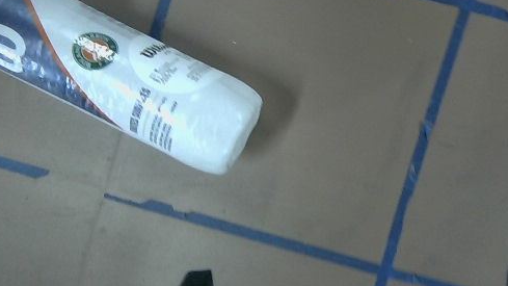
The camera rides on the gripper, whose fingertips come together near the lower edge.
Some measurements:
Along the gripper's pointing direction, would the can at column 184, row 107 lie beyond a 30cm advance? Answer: no
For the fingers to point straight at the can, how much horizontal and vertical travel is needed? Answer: left 11cm, up 4cm
